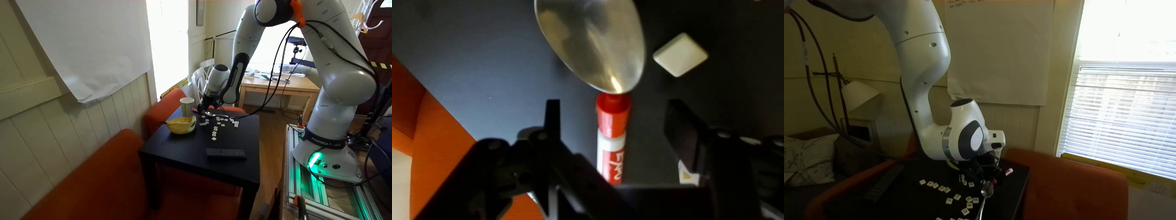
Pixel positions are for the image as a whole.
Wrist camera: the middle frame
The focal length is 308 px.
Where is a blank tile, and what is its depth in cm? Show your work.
Position in the image: (681, 55)
Edge pixels: (663, 68), (697, 43)
Apparent span = sqrt((697 - 663)^2 + (68 - 43)^2) = 42 px
Physical span: about 1.9 cm
Distance = focal length * physical span / apparent span = 308 * 1.9 / 42 = 13.9 cm
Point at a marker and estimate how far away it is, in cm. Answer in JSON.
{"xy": [611, 144], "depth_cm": 18.4}
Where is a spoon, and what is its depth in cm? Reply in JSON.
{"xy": [590, 26], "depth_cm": 13.2}
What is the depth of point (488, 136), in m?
0.22
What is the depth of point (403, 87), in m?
0.71
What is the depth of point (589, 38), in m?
0.14
